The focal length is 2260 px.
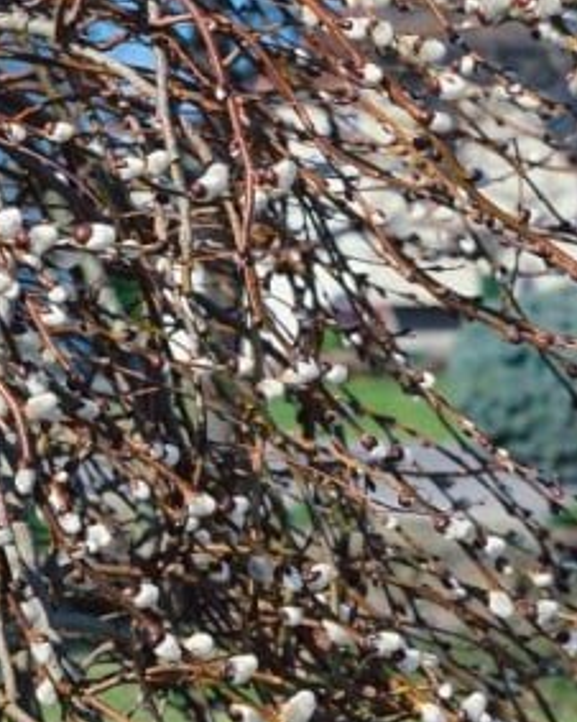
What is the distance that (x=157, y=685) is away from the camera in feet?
7.78

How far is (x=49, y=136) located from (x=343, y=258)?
449mm

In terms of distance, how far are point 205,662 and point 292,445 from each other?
0.30 m

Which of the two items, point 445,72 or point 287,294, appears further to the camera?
point 287,294

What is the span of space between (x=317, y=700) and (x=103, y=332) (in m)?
0.45

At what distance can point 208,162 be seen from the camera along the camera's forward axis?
103 inches

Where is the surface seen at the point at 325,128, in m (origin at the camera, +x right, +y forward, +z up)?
(0.04, 2.58, 0.27)

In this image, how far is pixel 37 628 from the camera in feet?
7.33

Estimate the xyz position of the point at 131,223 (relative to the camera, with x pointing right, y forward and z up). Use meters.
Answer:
(-0.19, 2.71, 0.16)

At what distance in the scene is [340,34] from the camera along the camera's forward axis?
7.79 ft

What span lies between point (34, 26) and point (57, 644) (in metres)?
0.77

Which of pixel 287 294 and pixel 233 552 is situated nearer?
pixel 233 552

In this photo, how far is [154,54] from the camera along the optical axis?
2.56m

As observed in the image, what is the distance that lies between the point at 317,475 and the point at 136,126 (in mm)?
520

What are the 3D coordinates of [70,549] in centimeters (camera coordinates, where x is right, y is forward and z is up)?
(-22, 228, -19)

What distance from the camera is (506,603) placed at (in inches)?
95.1

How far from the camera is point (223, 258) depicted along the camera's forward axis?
8.43 feet

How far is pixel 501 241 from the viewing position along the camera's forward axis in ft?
8.41

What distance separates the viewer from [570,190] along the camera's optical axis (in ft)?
105

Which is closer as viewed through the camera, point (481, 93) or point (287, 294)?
point (481, 93)

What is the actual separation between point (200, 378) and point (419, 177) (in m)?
0.49
